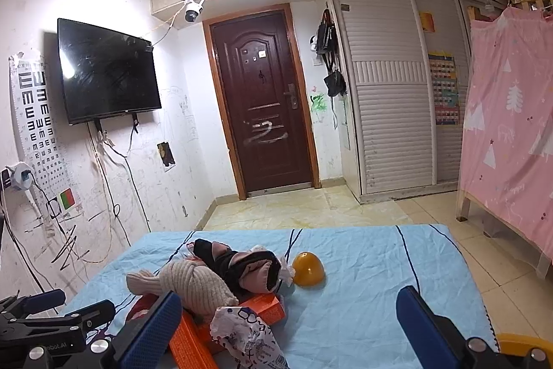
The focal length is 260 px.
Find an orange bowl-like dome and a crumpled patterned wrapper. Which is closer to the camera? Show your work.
Orange bowl-like dome: at (308, 268), depth: about 29.9 cm
Crumpled patterned wrapper: at (250, 340), depth: about 18.1 cm
Compare the depths: 18.1 < 29.9
Closer to the camera: crumpled patterned wrapper
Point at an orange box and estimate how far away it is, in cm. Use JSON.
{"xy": [197, 362], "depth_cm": 18.1}
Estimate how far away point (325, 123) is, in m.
2.496
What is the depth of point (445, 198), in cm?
203.0
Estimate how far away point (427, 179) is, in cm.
213.5
